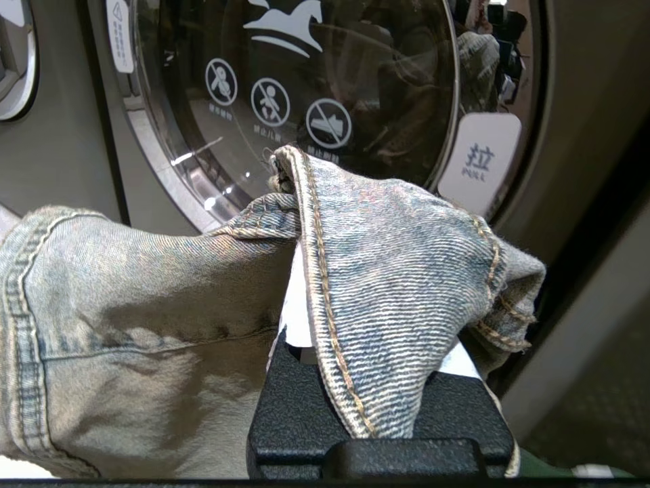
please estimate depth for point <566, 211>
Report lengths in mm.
About 418 mm.
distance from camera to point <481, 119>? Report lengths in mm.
About 390 mm.
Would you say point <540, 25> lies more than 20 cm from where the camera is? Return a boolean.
True
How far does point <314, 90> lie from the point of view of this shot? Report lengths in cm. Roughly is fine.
About 47 cm.
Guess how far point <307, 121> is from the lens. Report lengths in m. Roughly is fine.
About 0.49 m.
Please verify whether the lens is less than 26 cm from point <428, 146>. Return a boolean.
False
